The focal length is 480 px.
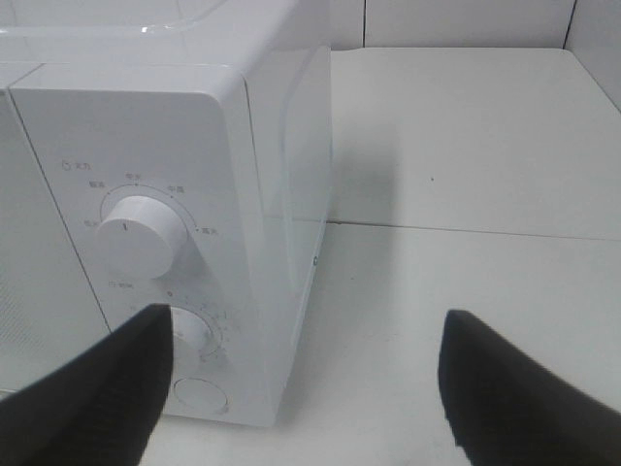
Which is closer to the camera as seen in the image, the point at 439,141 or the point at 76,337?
the point at 76,337

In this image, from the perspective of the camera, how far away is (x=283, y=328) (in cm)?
33.2

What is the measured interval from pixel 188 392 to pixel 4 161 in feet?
0.578

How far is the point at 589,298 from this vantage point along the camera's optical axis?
1.403 feet

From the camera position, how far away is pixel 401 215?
53.5 cm

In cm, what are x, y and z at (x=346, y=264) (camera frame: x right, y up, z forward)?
(3.6, -4.9, 47.5)

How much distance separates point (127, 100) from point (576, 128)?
65.5cm

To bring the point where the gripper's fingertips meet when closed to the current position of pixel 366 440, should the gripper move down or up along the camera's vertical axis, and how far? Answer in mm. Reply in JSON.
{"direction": "down", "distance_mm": 122}

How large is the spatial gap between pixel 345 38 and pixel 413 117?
13.56 inches

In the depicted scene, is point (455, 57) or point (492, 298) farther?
point (455, 57)

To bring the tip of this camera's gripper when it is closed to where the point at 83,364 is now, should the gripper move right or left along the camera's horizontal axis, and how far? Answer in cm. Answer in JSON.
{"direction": "left", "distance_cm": 3.9}

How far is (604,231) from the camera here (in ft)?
1.636

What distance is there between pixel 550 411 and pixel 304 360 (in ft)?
1.050

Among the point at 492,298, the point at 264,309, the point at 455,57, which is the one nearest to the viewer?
the point at 264,309

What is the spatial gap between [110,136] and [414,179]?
439 mm

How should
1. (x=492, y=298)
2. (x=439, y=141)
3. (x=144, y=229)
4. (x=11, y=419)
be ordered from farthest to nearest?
(x=439, y=141), (x=492, y=298), (x=144, y=229), (x=11, y=419)

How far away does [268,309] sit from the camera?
0.944ft

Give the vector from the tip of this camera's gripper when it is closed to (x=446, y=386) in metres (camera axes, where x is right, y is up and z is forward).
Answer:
(0.033, -0.011, -0.002)

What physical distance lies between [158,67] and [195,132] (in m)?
0.041

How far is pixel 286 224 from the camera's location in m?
0.324

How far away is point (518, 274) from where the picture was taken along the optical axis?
45.4 centimetres

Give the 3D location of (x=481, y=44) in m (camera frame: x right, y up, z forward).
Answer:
(0.334, 0.333, 0.953)

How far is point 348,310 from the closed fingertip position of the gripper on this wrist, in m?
0.312

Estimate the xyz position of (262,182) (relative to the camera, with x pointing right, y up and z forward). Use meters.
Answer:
(-0.026, 0.018, 0.259)

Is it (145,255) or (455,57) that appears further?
(455,57)

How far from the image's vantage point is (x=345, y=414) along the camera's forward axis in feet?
1.138

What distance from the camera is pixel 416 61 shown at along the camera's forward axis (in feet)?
3.047
